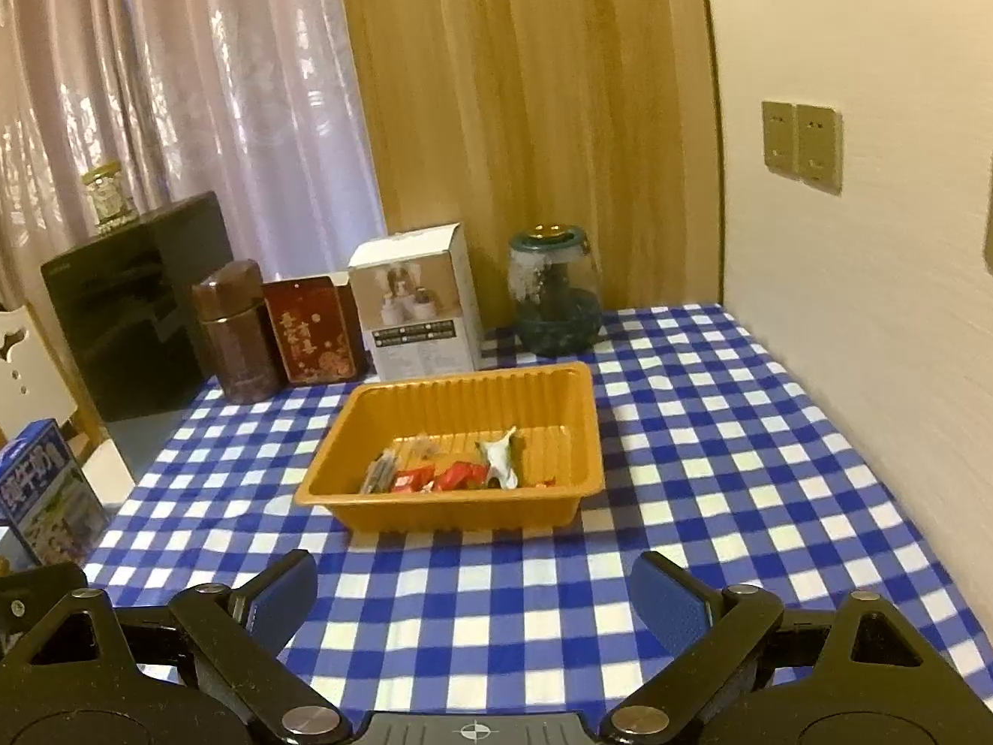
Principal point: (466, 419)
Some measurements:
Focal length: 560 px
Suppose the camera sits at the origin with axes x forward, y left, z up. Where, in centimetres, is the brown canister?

72.7, 34.9, 17.1

